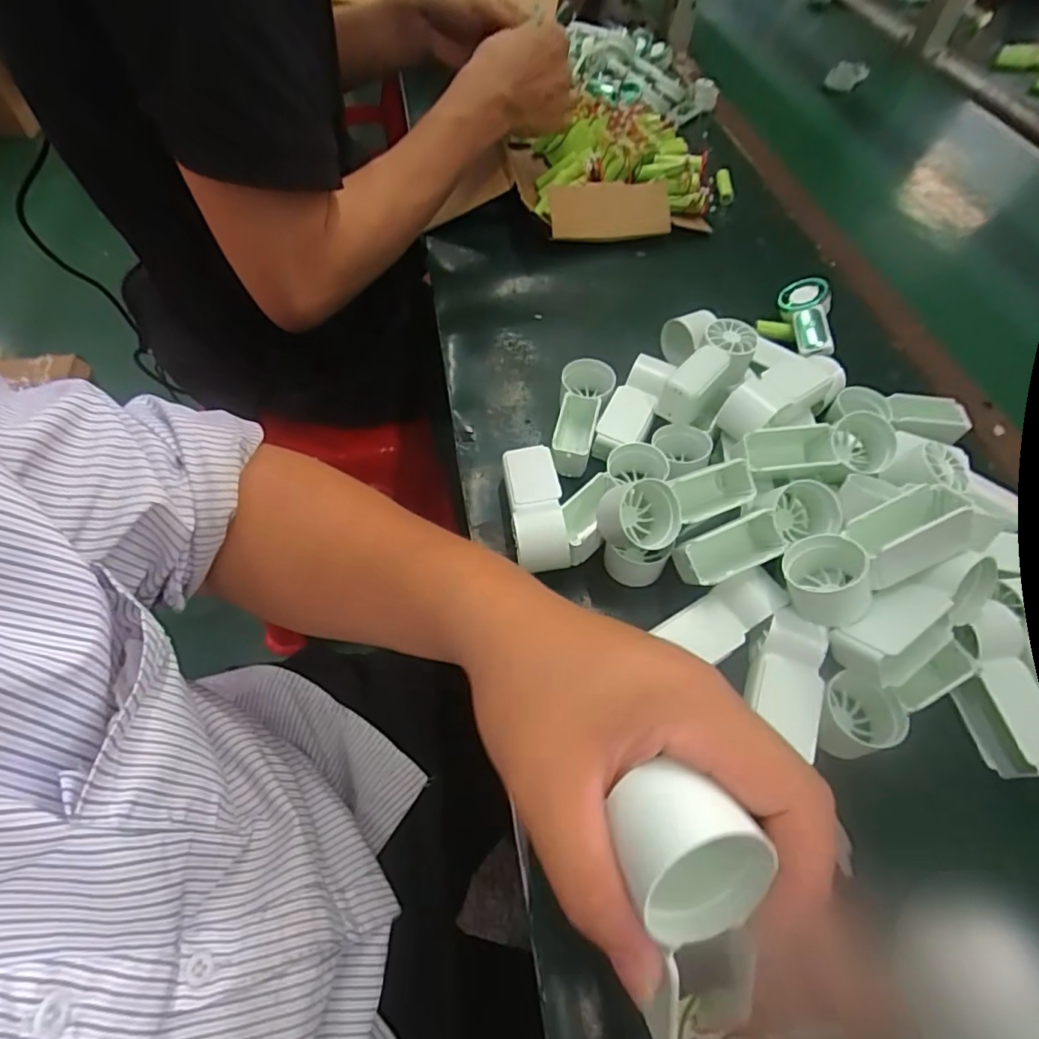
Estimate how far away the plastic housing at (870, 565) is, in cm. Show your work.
Edge pixels: (790, 600), (976, 511)
True span ≈ 10.8 cm
Span in the image = sqrt((976 - 790)^2 + (600 - 511)^2) = 206 px
Focal length ≈ 560 px
Distance from the camera = focal length * true span / span in the image = 560 * 10.8 / 206 = 29.4 cm
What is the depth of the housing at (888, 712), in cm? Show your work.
Edge pixels: (821, 715), (973, 675)
True span ≈ 8.6 cm
Span in the image = sqrt((973 - 821)^2 + (715 - 675)^2) = 157 px
Distance from the camera = focal length * true span / span in the image = 560 * 8.6 / 157 = 30.7 cm
